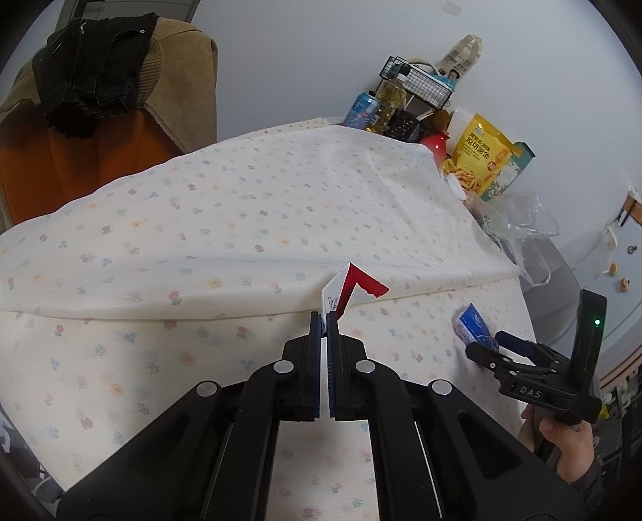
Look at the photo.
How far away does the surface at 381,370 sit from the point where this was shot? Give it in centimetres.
around 7.7 cm
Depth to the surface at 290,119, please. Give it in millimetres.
around 1037 mm
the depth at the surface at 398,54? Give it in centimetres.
around 71.2 cm
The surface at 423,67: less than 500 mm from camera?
no
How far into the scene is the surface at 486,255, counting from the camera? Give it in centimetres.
around 47.0 cm
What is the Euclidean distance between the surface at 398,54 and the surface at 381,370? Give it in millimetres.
around 1111 mm
